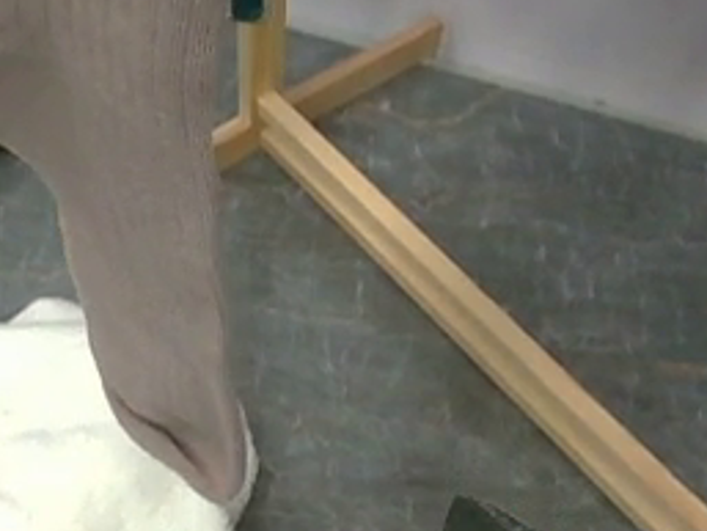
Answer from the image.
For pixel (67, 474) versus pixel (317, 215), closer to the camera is pixel (67, 474).
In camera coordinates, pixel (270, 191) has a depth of 64 cm.
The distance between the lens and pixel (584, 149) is 68 cm.
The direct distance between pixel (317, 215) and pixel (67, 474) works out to 23 cm.
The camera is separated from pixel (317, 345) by 58 cm.
